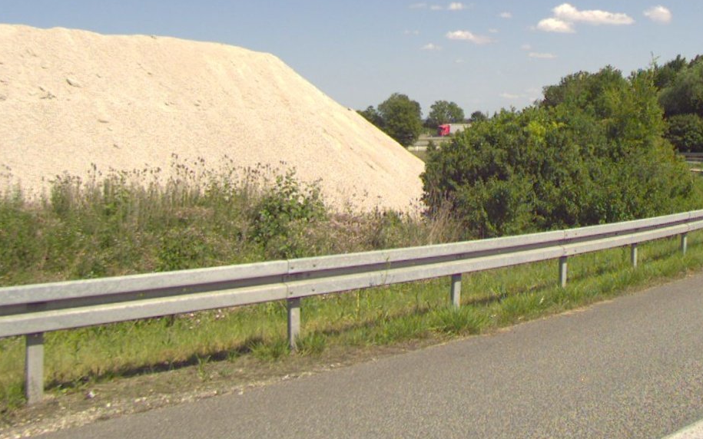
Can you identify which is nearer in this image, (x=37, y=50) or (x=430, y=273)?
(x=430, y=273)

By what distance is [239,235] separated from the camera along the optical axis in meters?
16.7

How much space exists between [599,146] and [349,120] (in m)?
20.0

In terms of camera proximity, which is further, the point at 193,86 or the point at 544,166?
the point at 193,86

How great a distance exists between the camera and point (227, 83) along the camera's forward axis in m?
37.5

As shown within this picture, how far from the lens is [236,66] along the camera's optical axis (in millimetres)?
39033

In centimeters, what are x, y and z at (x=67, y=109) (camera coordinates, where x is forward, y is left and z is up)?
(3105, 1114, 425)

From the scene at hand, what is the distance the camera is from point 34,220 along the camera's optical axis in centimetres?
1591

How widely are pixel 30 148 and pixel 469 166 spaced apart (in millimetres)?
16405

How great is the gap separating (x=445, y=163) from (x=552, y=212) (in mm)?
5087

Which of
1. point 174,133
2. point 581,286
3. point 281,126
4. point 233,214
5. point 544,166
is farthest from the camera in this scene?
point 281,126

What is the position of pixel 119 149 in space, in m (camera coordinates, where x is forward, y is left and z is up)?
(30.27, 8.90, 2.65)

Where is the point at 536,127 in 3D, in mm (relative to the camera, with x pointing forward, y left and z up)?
(23542, -5859, 2811)

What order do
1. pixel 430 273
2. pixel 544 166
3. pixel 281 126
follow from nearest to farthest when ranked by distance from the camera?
1. pixel 430 273
2. pixel 544 166
3. pixel 281 126

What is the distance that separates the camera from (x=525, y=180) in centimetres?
1785

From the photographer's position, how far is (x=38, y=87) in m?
31.9

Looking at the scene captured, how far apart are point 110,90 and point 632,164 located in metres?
23.3

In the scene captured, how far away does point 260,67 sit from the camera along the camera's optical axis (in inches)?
1578

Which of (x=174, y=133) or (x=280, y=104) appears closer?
(x=174, y=133)

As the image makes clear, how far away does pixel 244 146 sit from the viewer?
3329cm

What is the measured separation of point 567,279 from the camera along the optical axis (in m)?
9.87

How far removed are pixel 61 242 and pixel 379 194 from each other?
68.6 feet

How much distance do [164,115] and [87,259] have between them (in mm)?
19791
